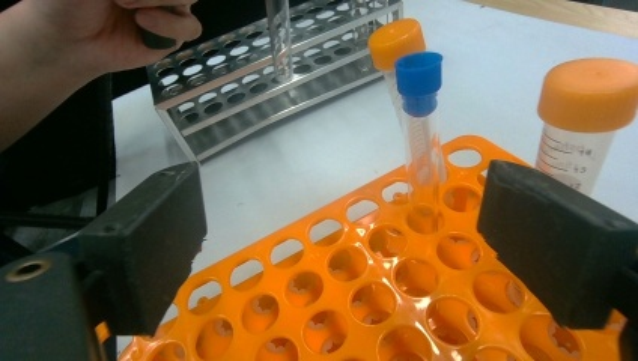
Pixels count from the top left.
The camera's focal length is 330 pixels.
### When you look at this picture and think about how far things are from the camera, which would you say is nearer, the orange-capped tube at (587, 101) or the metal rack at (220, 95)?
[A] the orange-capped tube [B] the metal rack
[A] the orange-capped tube

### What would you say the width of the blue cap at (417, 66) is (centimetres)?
1.5 centimetres.

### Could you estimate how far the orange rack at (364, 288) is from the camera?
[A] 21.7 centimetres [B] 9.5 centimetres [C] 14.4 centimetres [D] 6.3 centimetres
[C] 14.4 centimetres

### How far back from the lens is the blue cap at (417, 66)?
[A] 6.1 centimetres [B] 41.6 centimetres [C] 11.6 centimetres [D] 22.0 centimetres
[C] 11.6 centimetres

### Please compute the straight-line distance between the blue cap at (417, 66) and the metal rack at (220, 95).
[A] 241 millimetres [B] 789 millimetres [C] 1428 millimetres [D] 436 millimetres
[A] 241 millimetres

